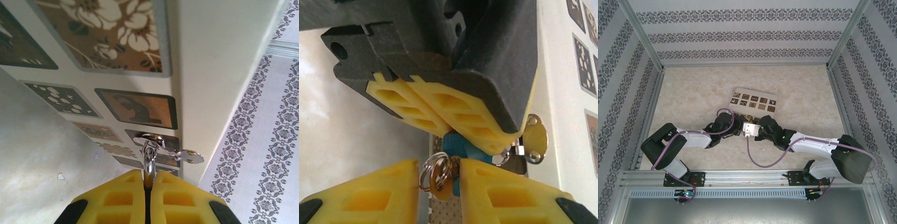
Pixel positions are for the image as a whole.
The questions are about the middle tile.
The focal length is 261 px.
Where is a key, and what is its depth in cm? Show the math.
Location: (442, 189)
Edges: (431, 194), (447, 154)
Size in pixels = √((447 − 431)² + (194 − 154)²) = 43 px
True size ≈ 1.5 cm
Depth = focal length × true size / size in pixels = 261 × 1.5 / 43 = 9.1 cm
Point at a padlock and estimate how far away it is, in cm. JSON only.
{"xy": [456, 145], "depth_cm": 9.8}
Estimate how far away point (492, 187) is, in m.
0.070
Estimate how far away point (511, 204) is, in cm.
7.2
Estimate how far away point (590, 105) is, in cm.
17.1
